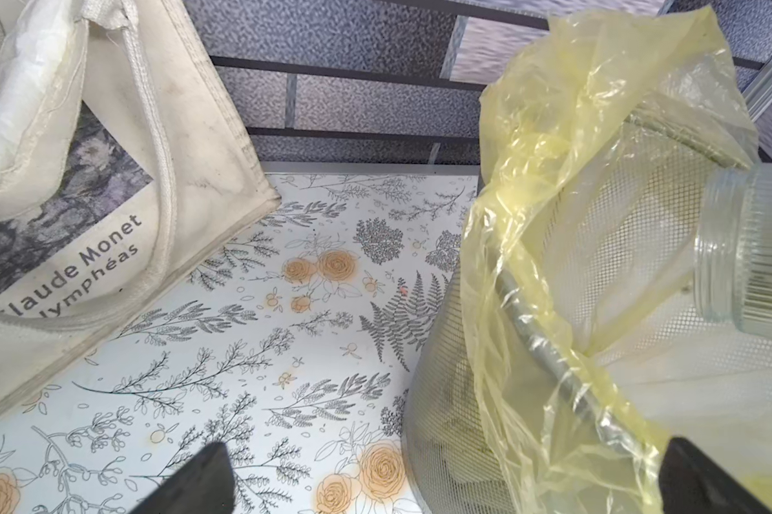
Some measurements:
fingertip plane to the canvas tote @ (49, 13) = 21.6cm
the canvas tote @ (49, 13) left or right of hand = left
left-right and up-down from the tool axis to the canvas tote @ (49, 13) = left by 23.2cm and up by 7.0cm
